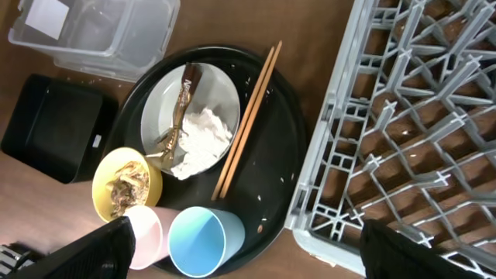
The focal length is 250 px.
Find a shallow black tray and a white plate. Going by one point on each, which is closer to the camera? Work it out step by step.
Shallow black tray: pixel (53, 129), depth ≈ 55.6 cm
White plate: pixel (222, 89), depth ≈ 40.9 cm
Compare the depths: 40.9 < 55.6
Closer to the camera: white plate
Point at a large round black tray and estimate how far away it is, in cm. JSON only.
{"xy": [271, 178], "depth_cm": 35.6}
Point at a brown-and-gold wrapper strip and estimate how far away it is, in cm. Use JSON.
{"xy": [182, 101], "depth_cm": 40.0}
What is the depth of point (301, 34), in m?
0.388
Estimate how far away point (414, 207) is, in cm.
28.6
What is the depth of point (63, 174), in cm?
50.7
